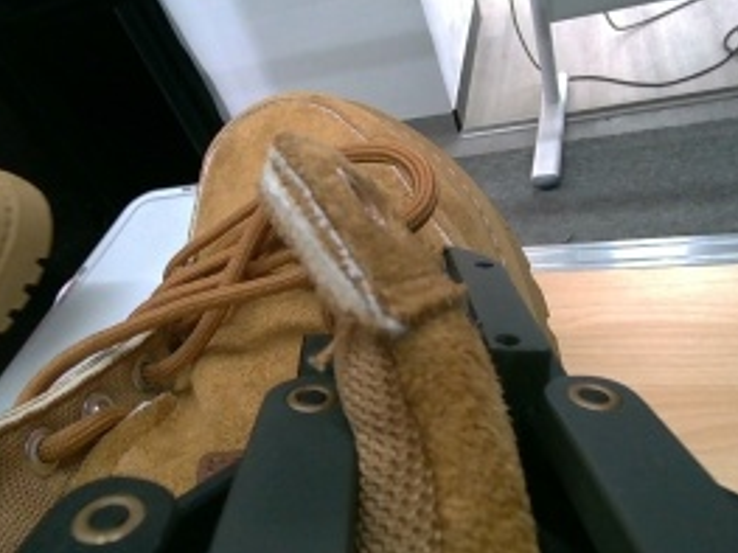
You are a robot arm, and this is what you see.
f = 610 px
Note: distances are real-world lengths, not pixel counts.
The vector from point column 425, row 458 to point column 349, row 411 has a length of 1.1cm.
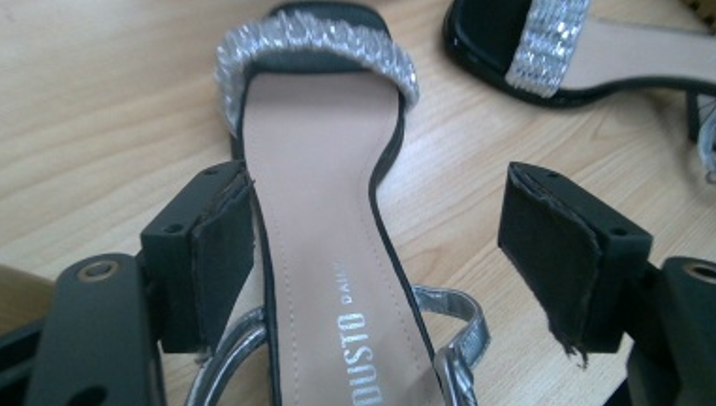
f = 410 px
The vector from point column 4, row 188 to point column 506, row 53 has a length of 26.7cm.
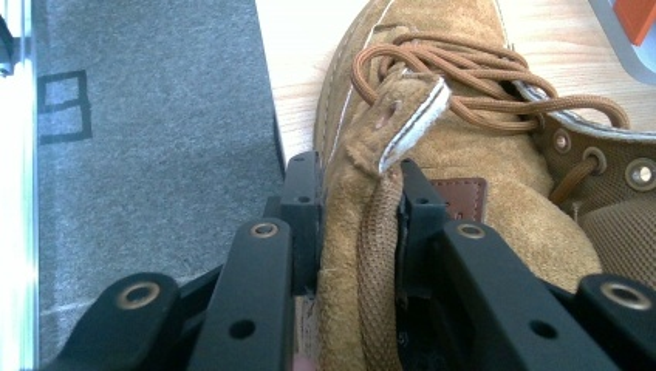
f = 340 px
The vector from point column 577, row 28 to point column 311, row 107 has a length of 23.8cm.
